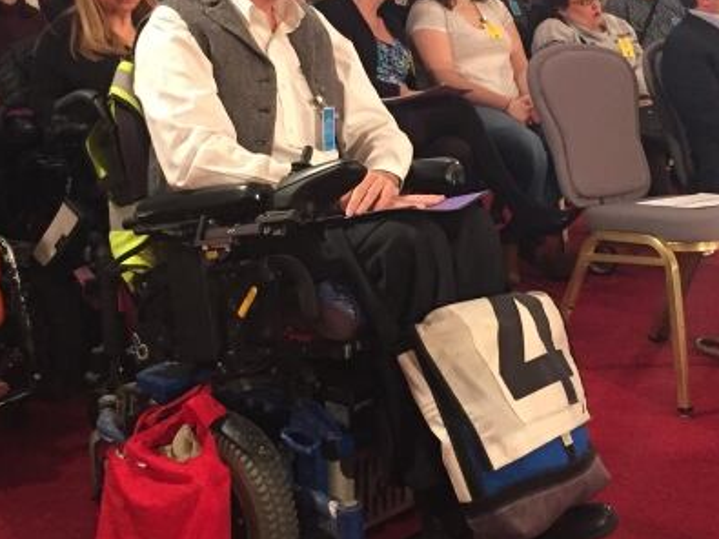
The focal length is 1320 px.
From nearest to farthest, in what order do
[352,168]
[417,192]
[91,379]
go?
[352,168] < [417,192] < [91,379]

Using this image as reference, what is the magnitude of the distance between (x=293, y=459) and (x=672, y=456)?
1155 mm

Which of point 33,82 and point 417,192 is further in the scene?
point 33,82

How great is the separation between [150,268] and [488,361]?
67 centimetres

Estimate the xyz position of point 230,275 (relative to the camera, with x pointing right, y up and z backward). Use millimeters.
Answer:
(-209, -10, -2139)

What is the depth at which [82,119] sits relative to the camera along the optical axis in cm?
291

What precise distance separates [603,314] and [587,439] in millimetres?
2174

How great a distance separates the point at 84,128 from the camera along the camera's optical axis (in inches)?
114

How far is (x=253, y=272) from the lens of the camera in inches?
83.0

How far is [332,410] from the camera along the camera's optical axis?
219 centimetres

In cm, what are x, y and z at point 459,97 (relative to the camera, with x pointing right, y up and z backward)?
(34, 58, -444)

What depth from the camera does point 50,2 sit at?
607 cm

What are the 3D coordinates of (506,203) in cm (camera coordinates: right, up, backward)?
(51, 23, -455)

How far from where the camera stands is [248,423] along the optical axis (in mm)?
2234

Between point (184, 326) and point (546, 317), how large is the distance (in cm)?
60

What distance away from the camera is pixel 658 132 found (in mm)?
5309

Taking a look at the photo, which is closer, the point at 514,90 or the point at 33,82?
the point at 33,82

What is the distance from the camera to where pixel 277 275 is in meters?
2.11

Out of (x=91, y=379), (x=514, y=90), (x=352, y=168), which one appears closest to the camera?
(x=352, y=168)

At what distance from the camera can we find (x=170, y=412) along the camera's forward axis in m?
2.25

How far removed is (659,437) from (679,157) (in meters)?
0.95

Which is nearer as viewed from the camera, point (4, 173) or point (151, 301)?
point (151, 301)

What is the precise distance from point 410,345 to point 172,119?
22.5 inches
